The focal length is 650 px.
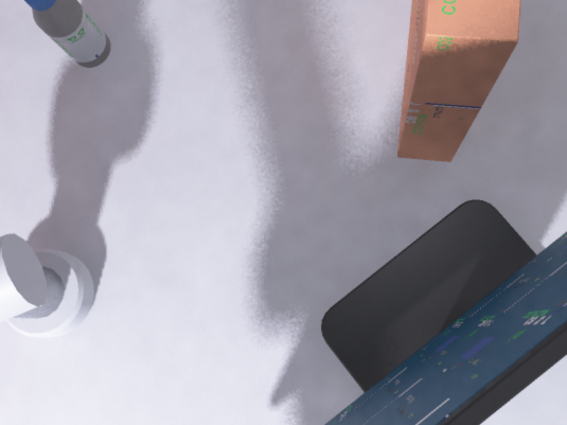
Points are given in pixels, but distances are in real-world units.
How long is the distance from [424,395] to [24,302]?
365 mm

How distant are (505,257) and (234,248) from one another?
10.88 inches

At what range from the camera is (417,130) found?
590 millimetres

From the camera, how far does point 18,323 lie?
664mm

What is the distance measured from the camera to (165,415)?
26.20 inches

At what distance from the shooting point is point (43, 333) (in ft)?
2.164

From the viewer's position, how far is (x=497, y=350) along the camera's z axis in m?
0.298

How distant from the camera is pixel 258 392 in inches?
25.96

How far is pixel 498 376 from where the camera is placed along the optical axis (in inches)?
9.82

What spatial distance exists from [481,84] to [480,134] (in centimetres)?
22.5

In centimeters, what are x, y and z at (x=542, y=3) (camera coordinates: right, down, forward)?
(27.9, -22.5, 69.9)

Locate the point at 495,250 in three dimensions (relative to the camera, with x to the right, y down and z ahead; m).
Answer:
(0.213, 0.038, 0.649)

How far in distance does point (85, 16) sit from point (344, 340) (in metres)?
0.427

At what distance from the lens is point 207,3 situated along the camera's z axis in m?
0.743

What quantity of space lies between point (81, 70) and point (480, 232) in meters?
0.477

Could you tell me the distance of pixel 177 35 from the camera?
740mm

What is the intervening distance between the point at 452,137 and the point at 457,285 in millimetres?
152

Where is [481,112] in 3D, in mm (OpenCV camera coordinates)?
(210, -105, 685)
